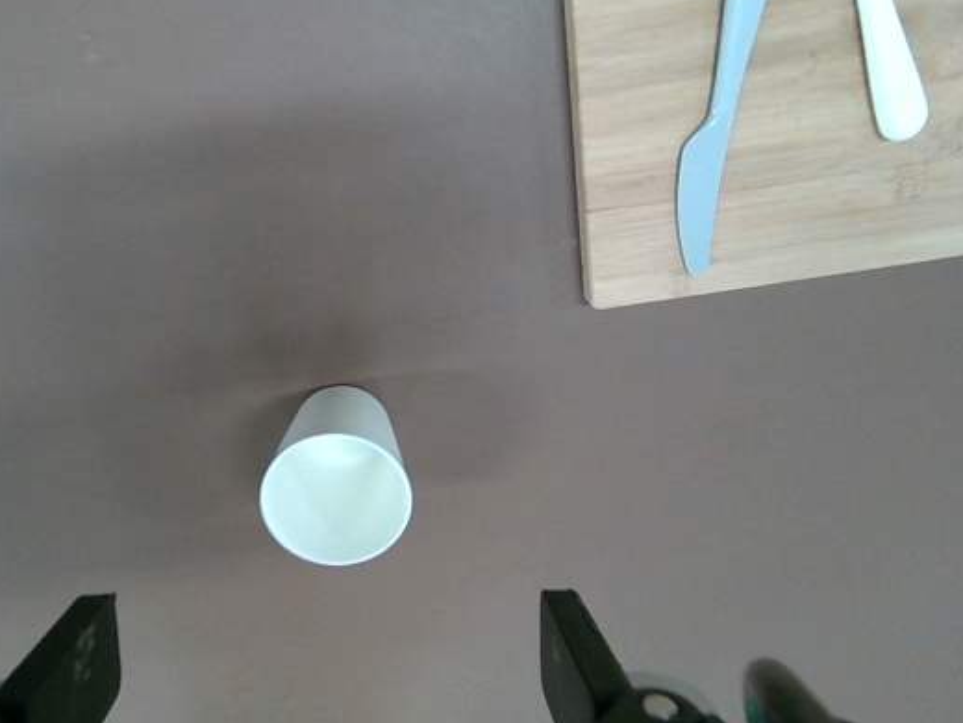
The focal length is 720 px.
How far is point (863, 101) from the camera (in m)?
0.36
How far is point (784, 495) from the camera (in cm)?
45.3
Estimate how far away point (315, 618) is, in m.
0.48
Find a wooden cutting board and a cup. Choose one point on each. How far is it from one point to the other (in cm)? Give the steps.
Wooden cutting board: at (823, 199), depth ≈ 37.7 cm
Cup: at (337, 497), depth ≈ 40.4 cm
Gap in the image plane ≈ 30.6 cm
Depth gap = 40.4 − 37.7 = 2.7 cm
Distance = √(gap in the image plane² + depth gap²) = √(30.6² + 2.7²) = 30.7 cm
